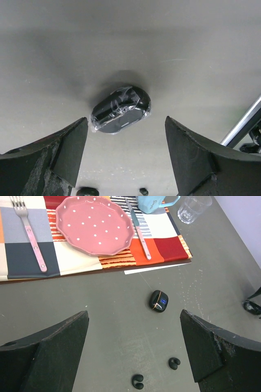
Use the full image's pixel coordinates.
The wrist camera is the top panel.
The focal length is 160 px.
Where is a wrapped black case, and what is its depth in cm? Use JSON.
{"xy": [120, 108], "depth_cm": 14.0}
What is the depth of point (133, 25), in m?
0.112
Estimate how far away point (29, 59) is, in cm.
12.8
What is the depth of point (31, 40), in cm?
11.7
